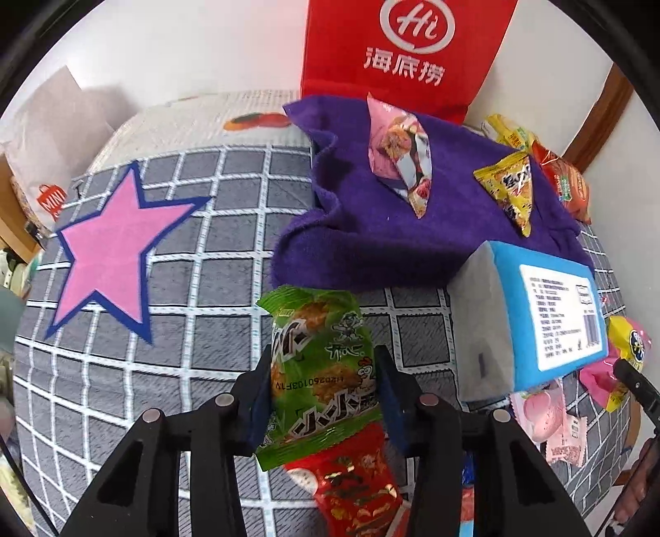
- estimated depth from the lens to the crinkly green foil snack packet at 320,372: 4in
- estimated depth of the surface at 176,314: 5in
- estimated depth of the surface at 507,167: 8in
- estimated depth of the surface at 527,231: 8in
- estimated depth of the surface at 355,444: 4in
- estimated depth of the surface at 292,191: 8in
